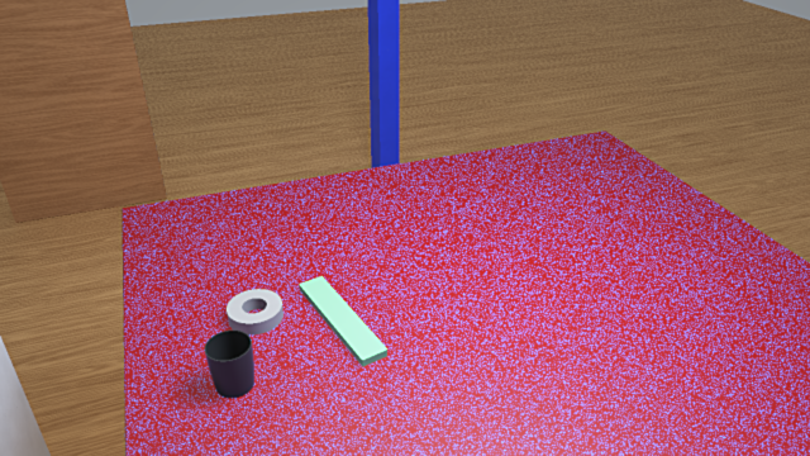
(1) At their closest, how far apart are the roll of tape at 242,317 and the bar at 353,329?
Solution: Approximately 1.5 inches.
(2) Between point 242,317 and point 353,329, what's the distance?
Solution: Approximately 5.6 inches.
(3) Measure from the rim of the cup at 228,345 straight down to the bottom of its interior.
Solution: Approximately 2.3 inches.
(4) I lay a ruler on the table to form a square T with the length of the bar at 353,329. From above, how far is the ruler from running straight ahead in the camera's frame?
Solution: Approximately 57 deg.
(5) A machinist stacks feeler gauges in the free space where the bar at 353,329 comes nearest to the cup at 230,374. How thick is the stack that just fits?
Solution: Approximately 4.5 inches.
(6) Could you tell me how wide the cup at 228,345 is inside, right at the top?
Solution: Approximately 1.9 inches.
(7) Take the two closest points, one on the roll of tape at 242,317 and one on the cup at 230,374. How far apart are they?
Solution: Approximately 2.4 inches.
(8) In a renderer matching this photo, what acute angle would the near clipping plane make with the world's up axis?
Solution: Approximately 32 deg.
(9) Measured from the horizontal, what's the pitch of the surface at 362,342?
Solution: Approximately 0 deg.
